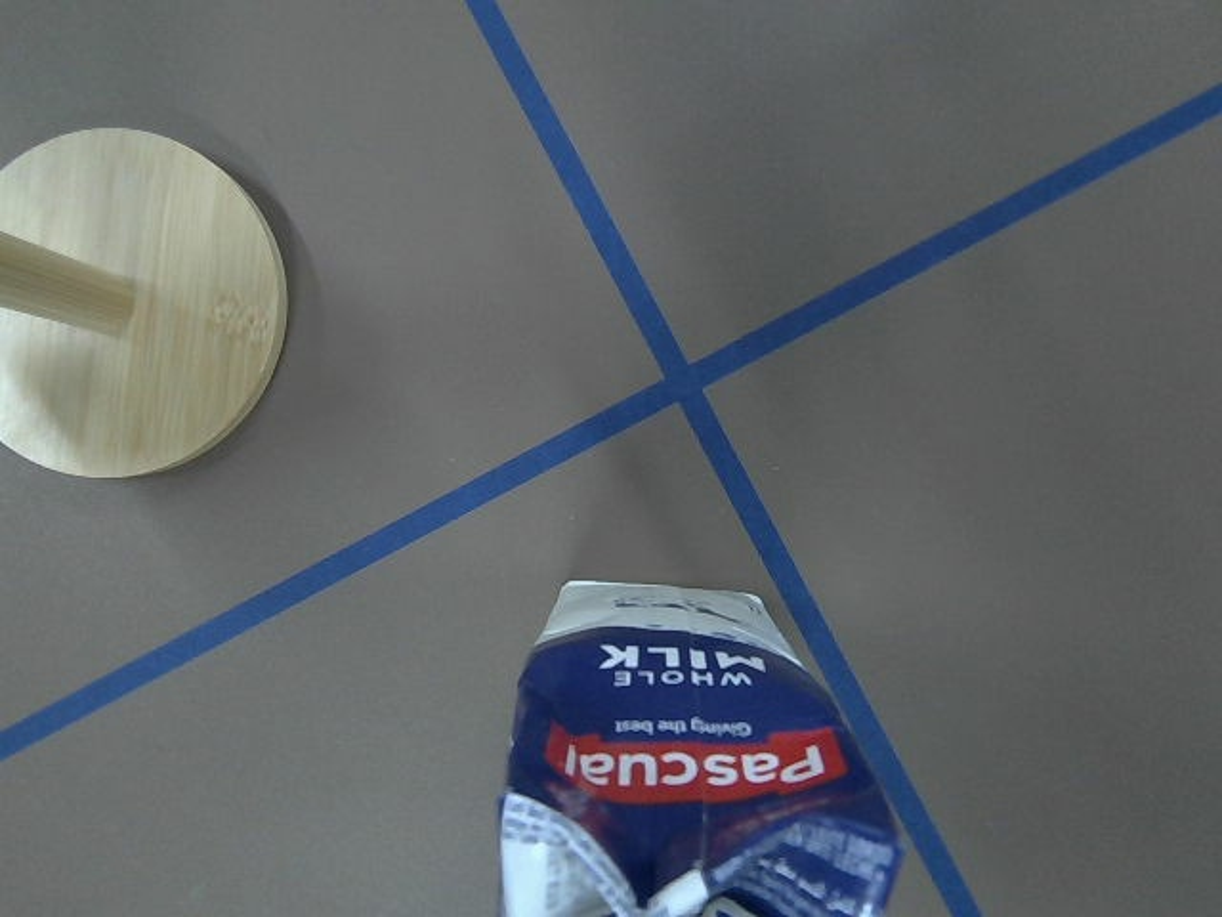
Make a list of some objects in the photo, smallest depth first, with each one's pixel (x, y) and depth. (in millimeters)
blue milk carton: [673, 753]; 171 mm
round wooden stand: [144, 291]; 321 mm

